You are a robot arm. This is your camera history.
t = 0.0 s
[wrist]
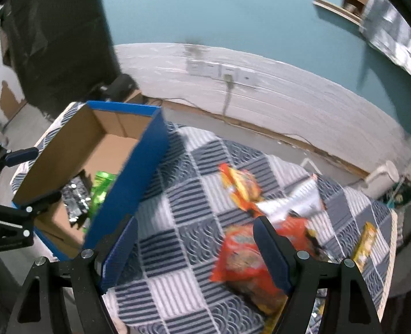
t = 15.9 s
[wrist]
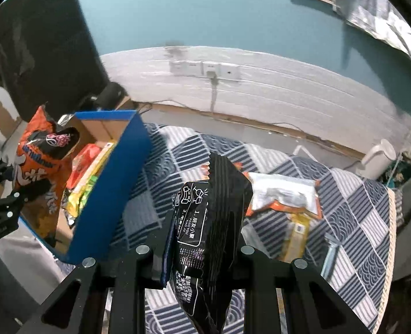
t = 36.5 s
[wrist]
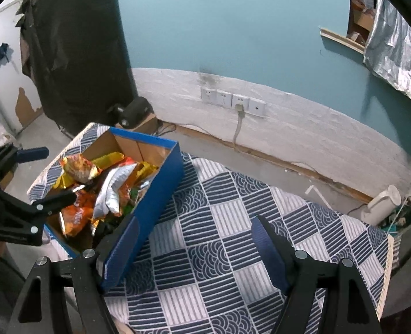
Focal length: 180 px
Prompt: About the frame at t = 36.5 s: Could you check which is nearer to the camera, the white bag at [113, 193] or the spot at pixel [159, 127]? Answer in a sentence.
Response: The nearer to the camera, of the white bag at [113, 193] and the spot at pixel [159, 127], is the white bag at [113, 193].

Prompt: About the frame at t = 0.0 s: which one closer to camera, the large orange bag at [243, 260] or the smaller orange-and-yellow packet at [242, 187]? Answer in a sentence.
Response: In the depth comparison of the large orange bag at [243, 260] and the smaller orange-and-yellow packet at [242, 187], the closer one is the large orange bag.

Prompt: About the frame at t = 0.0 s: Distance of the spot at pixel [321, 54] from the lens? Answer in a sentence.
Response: The depth at the spot at pixel [321, 54] is 47.0 centimeters.

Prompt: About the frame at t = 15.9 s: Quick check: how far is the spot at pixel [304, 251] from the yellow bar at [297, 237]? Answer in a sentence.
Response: Measured in 3D, the distance from the spot at pixel [304, 251] to the yellow bar at [297, 237] is 4.9 centimeters.

